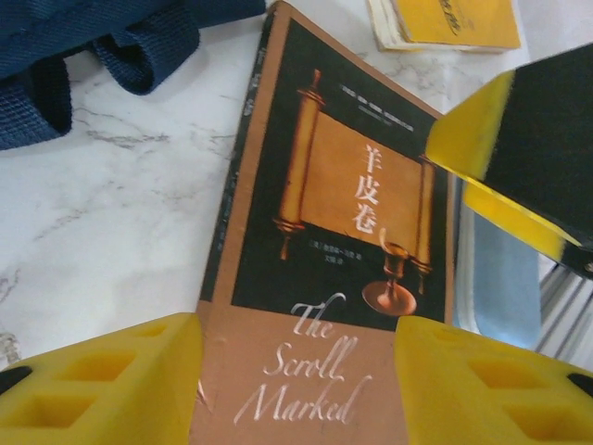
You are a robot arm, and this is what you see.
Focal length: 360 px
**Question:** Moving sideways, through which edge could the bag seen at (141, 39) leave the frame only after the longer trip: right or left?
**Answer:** Right.

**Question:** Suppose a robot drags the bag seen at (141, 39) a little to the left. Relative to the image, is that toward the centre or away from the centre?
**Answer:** Away from the centre.

